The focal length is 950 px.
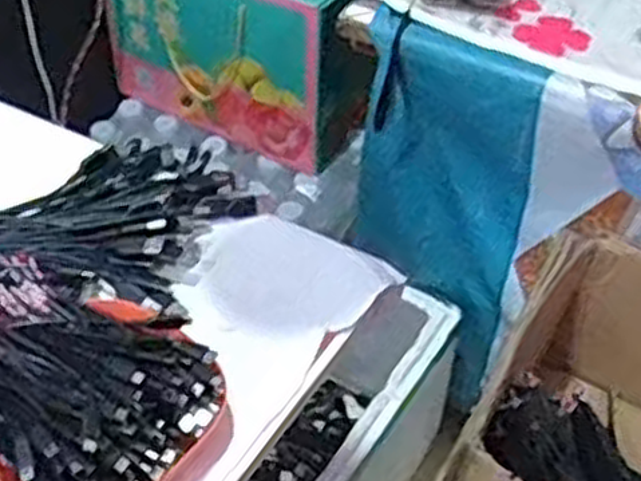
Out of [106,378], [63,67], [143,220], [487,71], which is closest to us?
[106,378]

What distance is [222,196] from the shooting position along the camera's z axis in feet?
2.297

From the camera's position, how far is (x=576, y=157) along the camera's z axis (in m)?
0.843

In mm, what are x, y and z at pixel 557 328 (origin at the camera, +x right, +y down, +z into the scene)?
(225, 84, 927)

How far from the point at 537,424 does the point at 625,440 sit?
0.186 metres

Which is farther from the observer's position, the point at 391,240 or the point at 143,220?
the point at 391,240

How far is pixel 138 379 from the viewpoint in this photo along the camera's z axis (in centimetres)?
50.9

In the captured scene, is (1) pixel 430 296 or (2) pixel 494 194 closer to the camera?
(2) pixel 494 194

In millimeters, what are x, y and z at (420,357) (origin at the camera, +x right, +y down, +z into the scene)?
(99, 115, 954)

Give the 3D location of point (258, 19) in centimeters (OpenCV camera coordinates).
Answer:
(-7.0, -24.9, 107.0)

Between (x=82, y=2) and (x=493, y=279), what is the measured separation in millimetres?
601

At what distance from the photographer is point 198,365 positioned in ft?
1.762

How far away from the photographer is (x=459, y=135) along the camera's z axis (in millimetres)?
901

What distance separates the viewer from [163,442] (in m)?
0.512

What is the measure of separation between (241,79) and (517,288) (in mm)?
415

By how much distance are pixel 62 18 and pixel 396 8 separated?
48.7cm

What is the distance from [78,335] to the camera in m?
0.546

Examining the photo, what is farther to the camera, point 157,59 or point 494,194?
point 157,59

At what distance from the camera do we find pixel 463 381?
1.090 meters

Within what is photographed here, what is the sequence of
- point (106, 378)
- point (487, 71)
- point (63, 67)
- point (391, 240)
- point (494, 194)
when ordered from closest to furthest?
1. point (106, 378)
2. point (487, 71)
3. point (494, 194)
4. point (391, 240)
5. point (63, 67)

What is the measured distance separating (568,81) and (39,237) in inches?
17.79

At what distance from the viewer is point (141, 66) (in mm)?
1233

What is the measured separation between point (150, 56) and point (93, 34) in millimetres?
78
